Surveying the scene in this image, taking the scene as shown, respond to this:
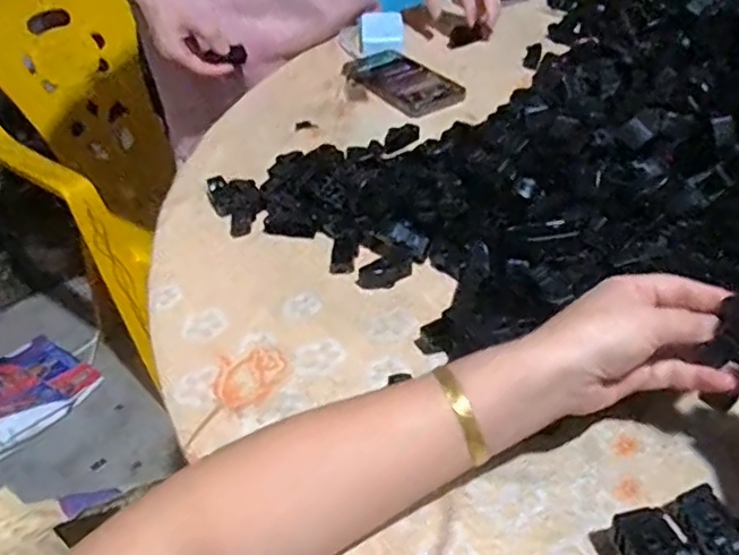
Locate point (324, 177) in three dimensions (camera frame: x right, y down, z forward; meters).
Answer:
(-0.039, -0.088, 0.573)

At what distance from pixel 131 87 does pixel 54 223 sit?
52.3 cm

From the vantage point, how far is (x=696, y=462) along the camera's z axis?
0.367 meters

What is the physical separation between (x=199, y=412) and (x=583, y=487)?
0.806ft

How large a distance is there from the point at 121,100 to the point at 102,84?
47mm

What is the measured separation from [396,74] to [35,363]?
116.4 centimetres

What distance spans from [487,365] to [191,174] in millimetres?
418

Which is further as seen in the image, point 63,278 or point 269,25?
point 63,278

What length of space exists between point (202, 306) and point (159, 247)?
9.5 cm

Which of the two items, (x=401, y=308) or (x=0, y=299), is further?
(x=0, y=299)

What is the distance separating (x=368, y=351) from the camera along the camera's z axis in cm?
45.7

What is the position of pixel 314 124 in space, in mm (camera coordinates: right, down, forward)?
(-60, -166, 706)

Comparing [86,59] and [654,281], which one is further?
[86,59]

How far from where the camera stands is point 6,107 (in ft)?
4.261

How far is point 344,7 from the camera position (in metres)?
0.876

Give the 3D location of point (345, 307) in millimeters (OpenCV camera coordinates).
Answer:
(-18, 23, 493)

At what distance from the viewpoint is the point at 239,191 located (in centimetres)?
60.0

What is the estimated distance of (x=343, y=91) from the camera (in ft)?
2.484

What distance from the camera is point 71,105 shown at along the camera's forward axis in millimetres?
1354

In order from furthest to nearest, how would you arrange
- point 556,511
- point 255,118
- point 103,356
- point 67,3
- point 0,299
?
point 0,299, point 103,356, point 67,3, point 255,118, point 556,511

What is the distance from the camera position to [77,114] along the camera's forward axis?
1.364m

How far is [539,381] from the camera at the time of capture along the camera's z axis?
324 mm

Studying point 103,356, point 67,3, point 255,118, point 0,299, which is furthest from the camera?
point 0,299
